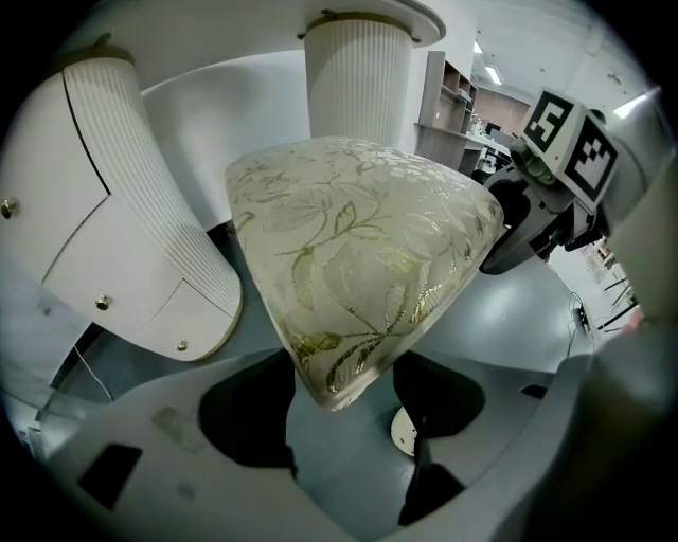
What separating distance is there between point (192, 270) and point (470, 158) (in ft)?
6.903

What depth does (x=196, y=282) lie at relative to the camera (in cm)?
30.4

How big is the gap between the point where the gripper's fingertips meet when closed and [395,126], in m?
0.517

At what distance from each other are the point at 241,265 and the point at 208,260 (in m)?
0.247

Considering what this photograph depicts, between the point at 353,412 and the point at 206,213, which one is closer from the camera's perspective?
the point at 353,412

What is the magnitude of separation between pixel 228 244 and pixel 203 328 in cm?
47.3

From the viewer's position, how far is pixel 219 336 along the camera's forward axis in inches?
15.06

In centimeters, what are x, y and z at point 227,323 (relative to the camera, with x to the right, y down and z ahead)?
(-34.1, 16.1, 40.6)

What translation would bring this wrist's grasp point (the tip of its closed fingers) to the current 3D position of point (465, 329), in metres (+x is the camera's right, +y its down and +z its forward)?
(0.395, 0.143, 0.319)

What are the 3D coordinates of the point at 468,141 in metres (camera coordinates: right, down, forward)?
(0.865, -0.877, 0.740)

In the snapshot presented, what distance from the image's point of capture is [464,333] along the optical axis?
1.380 feet

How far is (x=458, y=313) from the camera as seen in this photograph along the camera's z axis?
0.462 meters

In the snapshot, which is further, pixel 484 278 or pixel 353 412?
pixel 484 278

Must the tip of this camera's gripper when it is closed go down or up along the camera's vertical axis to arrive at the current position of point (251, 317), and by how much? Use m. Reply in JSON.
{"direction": "down", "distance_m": 0.101}

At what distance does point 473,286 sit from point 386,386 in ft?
1.646

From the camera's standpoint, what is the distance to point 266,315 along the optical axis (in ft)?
1.571

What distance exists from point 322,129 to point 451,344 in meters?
0.708

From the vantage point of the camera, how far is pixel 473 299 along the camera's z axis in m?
0.492

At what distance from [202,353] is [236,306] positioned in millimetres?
177

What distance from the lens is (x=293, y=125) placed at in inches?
21.42

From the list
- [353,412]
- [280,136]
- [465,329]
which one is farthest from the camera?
[280,136]

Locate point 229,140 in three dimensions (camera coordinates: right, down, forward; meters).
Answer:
(-0.428, -0.494, 0.436)

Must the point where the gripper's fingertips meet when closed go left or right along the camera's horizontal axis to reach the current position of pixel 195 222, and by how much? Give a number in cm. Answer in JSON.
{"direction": "left", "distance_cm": 39.5}

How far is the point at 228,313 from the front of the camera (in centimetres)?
41.3

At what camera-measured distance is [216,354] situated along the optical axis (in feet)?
1.262

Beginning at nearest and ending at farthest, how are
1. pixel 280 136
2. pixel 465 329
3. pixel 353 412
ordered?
pixel 353 412
pixel 465 329
pixel 280 136
